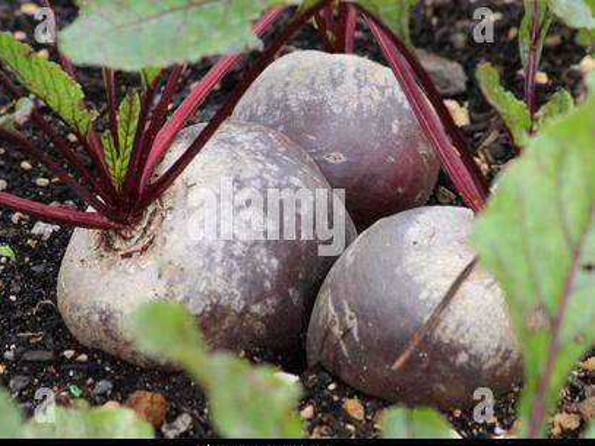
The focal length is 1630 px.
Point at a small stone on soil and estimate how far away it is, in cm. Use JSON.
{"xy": [443, 73], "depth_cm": 65.5}
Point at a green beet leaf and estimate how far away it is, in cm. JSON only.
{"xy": [89, 424], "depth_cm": 38.8}
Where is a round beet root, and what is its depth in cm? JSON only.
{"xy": [211, 250], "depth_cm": 47.2}
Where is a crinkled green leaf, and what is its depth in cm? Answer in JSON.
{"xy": [220, 376], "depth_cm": 33.6}
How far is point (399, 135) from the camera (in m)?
0.528
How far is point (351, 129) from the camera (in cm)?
52.3
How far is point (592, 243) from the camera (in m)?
0.361
